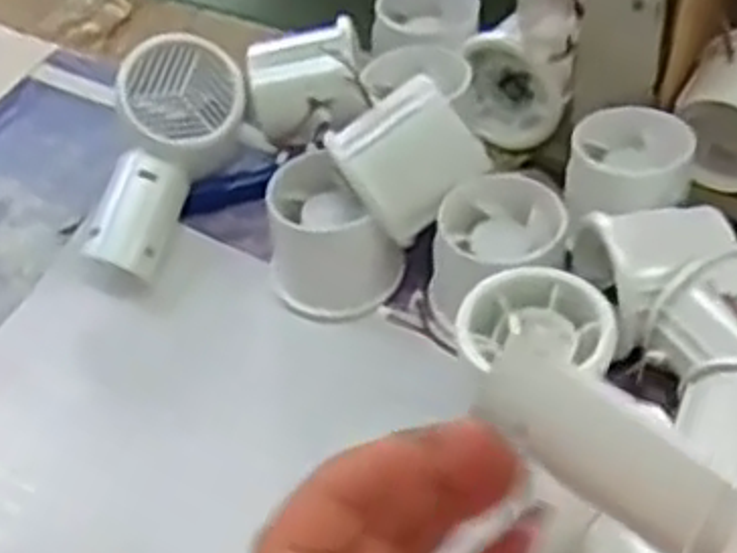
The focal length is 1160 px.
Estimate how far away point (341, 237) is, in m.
0.482
